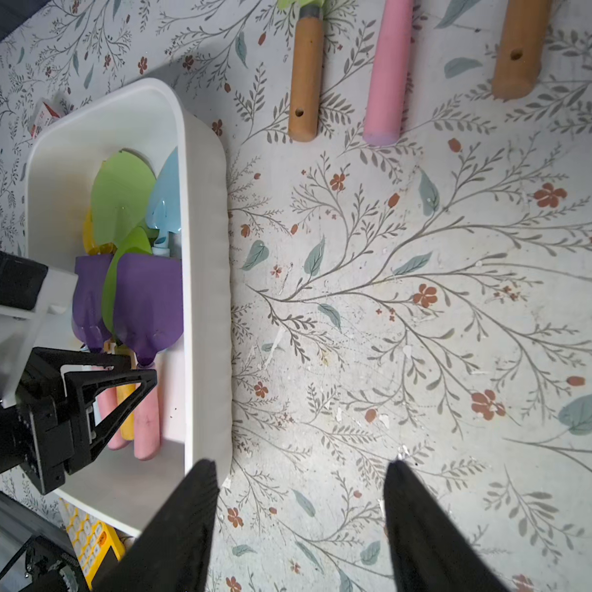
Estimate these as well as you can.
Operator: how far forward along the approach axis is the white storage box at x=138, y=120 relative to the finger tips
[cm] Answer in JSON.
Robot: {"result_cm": 28.0}
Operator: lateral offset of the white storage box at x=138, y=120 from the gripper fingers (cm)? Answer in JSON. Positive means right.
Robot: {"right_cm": -15.6}
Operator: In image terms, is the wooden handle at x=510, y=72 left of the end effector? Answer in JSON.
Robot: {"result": false}
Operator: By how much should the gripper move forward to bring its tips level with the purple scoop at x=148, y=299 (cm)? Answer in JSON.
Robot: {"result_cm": 21.3}
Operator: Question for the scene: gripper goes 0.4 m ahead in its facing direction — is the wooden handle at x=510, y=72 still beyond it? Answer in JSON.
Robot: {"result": false}
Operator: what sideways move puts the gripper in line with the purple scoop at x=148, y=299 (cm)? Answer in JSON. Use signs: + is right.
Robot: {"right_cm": -14.7}
